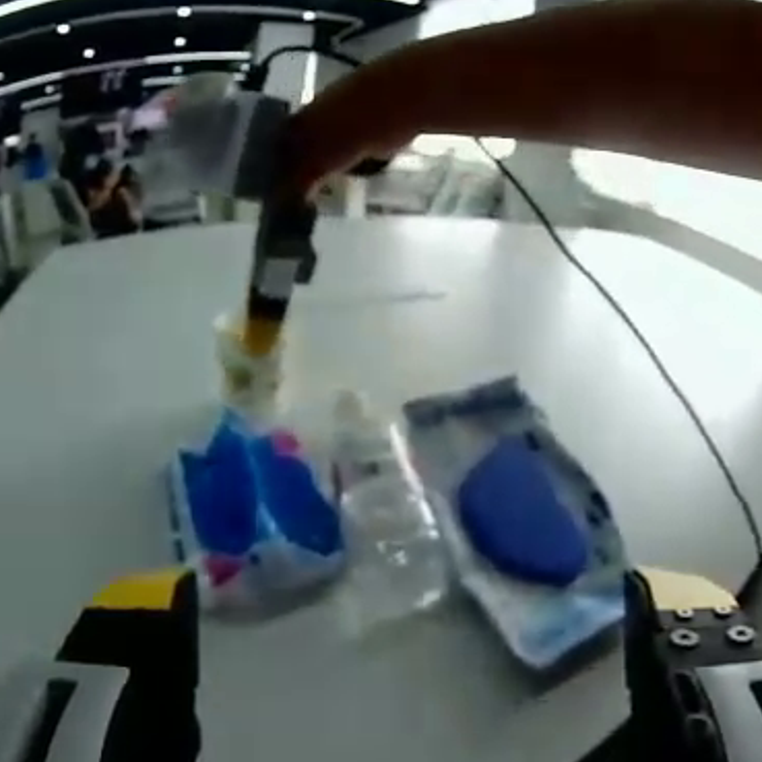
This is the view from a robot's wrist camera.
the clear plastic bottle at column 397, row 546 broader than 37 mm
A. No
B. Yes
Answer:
B. Yes
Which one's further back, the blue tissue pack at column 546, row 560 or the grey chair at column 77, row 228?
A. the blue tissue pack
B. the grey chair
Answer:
B. the grey chair
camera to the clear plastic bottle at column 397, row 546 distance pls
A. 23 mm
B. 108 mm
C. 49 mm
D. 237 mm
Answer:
D. 237 mm
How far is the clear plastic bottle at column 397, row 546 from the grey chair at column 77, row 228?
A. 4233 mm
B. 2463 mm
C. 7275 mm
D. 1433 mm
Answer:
B. 2463 mm
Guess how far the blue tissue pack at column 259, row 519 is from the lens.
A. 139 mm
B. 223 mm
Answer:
B. 223 mm
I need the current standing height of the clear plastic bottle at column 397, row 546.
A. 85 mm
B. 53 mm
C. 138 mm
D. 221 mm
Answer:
B. 53 mm
